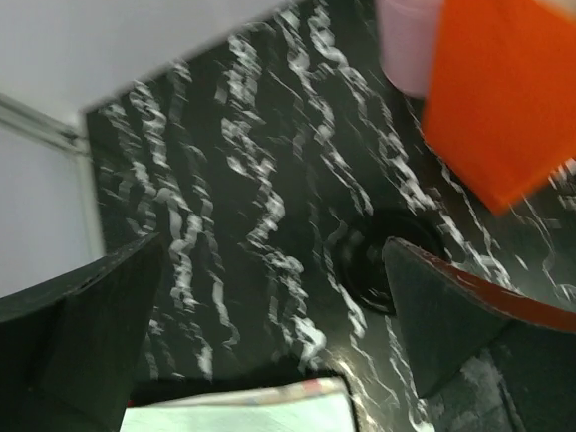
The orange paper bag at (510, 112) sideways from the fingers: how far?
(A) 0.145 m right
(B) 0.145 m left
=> A
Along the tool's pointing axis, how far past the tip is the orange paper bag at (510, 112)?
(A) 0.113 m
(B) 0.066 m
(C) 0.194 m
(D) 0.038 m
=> A
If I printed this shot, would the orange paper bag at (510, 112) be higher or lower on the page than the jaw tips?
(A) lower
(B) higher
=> B
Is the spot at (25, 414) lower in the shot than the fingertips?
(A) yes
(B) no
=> A
